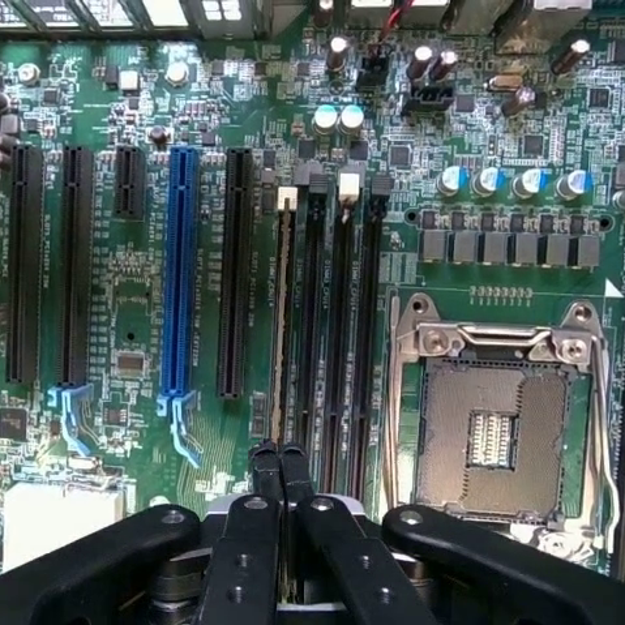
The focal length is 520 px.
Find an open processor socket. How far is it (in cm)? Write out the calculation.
Location: (499, 431)
Opposite edges: (386, 417), (607, 426)
Size in pixels = √((607 - 386)² + (426 - 417)²) = 221 px
Physical size ≈ 7.5 cm
Distance from the camera = focal length × physical size / size in pixels = 520 × 7.5 / 221 = 17.6 cm
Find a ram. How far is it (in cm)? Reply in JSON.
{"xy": [282, 326], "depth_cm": 18.8}
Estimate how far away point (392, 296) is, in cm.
18.6
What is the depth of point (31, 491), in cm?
19.6
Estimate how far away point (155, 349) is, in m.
0.196
